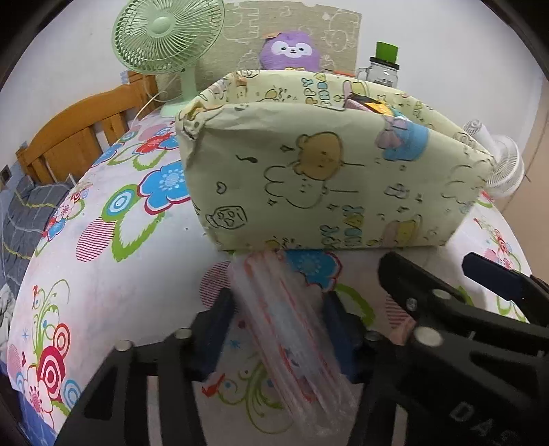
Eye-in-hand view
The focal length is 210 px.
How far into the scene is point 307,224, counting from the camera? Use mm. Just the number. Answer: 119
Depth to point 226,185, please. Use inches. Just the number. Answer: 3.8
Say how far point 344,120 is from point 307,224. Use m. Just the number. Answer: 0.063
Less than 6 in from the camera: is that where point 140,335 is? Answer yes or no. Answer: Yes.
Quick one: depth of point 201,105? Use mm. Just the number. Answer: 71
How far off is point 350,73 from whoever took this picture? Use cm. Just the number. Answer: 42.3
